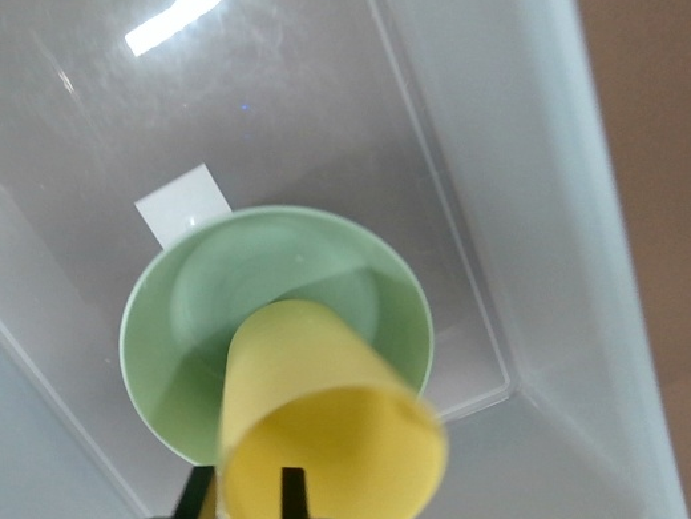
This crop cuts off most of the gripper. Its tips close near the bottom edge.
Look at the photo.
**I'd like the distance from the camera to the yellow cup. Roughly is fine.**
22 centimetres

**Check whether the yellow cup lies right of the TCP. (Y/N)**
Y

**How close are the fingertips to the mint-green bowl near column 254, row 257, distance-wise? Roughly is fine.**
10 centimetres

